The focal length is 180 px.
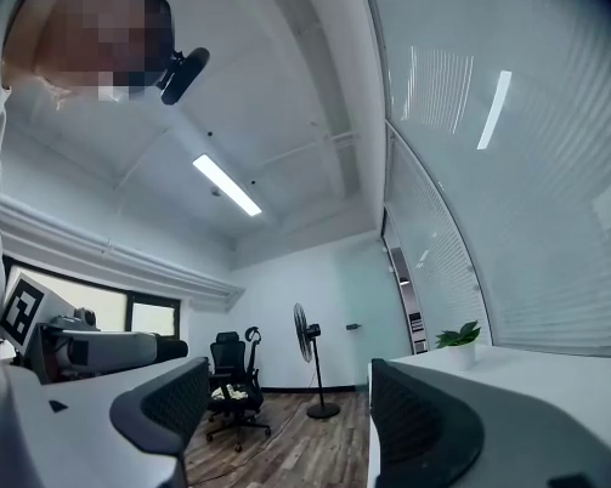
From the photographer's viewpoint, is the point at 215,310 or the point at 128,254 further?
the point at 215,310

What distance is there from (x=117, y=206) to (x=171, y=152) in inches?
41.07

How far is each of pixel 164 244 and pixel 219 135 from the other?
177.2 centimetres

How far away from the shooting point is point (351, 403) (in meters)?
1.785

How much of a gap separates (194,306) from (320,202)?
300.2 cm

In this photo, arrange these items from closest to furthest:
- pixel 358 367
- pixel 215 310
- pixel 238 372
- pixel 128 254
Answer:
1. pixel 128 254
2. pixel 238 372
3. pixel 358 367
4. pixel 215 310

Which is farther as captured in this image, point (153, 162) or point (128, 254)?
point (153, 162)

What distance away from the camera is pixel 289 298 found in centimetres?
303.3

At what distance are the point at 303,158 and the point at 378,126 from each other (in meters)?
1.450

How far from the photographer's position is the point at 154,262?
6.009ft

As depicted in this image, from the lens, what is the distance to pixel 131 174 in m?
1.940

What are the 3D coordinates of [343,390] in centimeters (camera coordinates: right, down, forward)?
(60.6, 210.6, 219.3)

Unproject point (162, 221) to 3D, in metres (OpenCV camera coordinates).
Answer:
(-2.225, -0.421, 2.423)

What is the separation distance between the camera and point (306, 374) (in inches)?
95.79

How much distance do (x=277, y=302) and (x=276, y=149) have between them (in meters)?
2.425

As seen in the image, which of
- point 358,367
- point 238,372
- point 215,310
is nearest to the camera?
point 238,372

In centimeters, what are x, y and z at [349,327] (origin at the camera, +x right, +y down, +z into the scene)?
(65.3, 118.3, 248.0)

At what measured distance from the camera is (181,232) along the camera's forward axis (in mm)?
2748

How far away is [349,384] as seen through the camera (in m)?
2.200

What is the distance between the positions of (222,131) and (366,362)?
362.5cm

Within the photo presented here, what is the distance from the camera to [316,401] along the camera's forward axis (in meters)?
2.000

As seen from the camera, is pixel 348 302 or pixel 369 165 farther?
pixel 348 302

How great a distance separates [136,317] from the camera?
1.828m
